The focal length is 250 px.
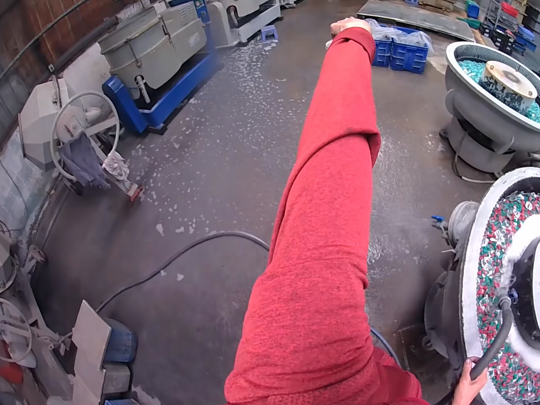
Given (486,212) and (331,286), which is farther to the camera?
(486,212)

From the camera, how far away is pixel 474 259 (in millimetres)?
487

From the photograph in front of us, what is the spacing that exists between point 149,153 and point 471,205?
2.814 meters

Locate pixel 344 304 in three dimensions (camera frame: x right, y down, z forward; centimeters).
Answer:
(4.0, 5.8, 12.7)

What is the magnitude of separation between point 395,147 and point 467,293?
155.4 cm

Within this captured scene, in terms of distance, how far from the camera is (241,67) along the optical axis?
9.894ft

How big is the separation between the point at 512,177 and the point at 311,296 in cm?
93.2

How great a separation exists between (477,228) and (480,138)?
1263mm

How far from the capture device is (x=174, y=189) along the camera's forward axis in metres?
2.062

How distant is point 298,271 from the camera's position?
0.138m

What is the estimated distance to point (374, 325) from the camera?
3.977 feet

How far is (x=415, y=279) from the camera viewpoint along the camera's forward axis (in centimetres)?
127.8

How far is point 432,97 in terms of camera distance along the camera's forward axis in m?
2.028

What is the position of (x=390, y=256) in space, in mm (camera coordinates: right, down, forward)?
(744, 350, 1397)

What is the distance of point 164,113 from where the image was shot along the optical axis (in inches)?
102.11

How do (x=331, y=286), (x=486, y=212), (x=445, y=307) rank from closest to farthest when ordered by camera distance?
(x=331, y=286) < (x=486, y=212) < (x=445, y=307)

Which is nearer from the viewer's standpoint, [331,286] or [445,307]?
[331,286]

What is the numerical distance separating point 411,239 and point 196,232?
151.1 cm

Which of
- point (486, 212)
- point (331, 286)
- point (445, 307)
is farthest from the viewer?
point (445, 307)

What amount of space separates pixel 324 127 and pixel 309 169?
4.6 centimetres

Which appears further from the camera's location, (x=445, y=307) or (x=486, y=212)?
(x=445, y=307)

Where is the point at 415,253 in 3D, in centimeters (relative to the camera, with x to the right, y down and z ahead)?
(90.3, 33.8, 134.1)

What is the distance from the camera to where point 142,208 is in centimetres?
200.6
